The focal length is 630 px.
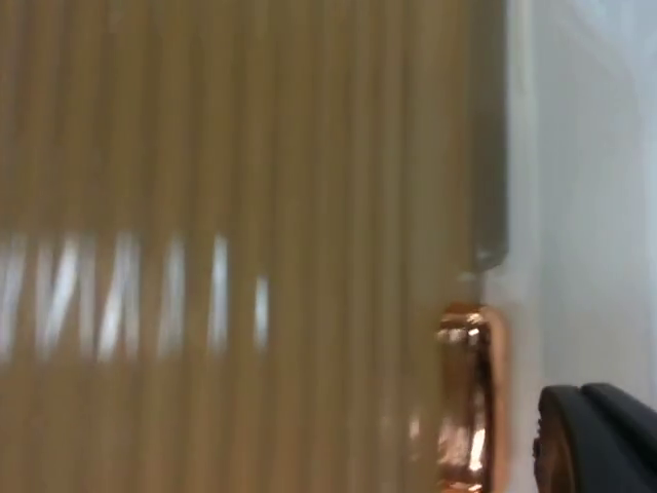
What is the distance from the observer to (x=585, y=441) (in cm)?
9.5

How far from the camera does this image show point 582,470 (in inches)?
3.43

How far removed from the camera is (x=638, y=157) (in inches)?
10.32

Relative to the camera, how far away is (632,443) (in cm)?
9.5

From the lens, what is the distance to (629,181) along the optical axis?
25.7cm

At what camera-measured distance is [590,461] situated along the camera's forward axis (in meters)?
0.09

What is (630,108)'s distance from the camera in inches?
10.53

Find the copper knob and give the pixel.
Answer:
(467, 394)

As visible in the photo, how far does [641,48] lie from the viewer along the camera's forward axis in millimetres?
267
